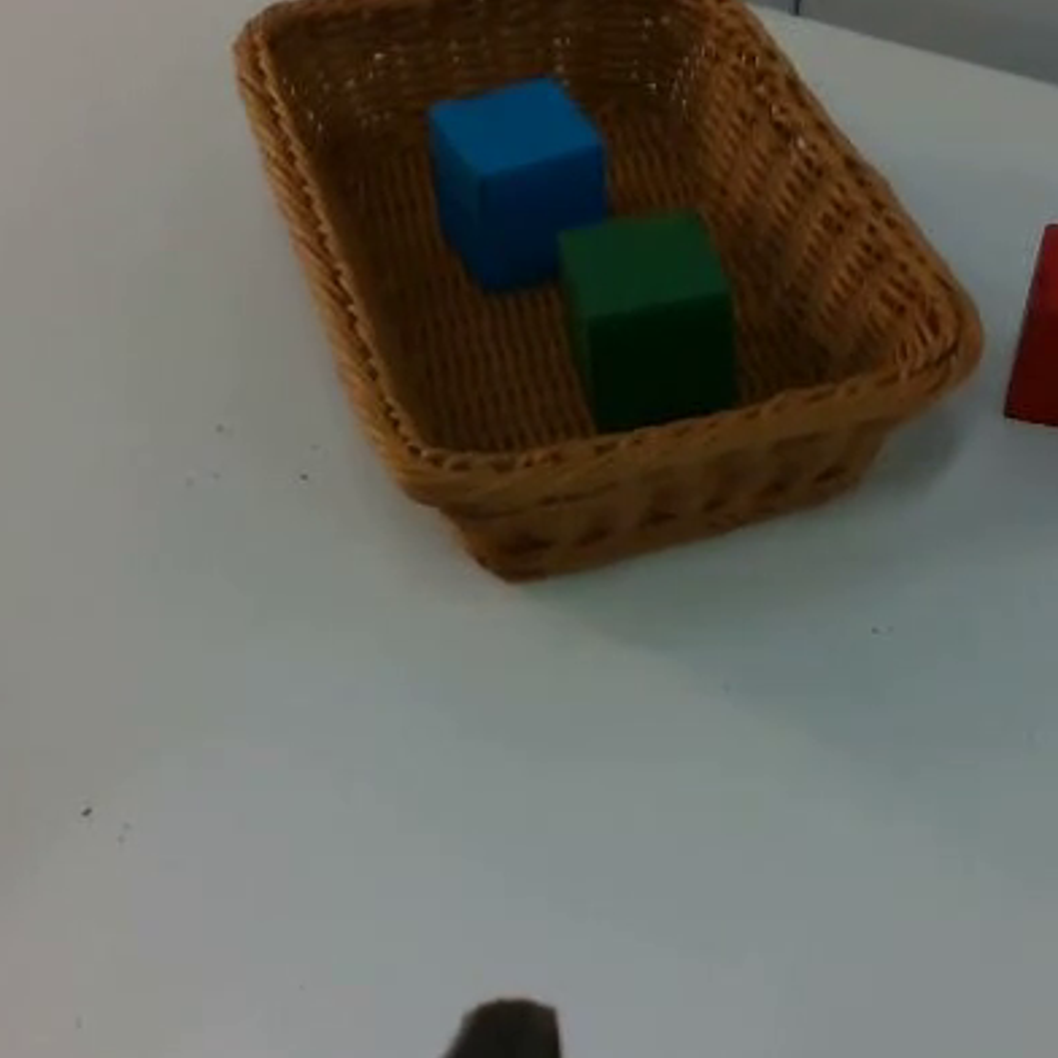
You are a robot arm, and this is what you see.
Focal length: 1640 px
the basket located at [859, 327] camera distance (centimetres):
56.3
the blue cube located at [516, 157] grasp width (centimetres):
6.3
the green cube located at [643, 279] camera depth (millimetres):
533
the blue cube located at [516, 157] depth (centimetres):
57.9
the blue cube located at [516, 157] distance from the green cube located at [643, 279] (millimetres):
82
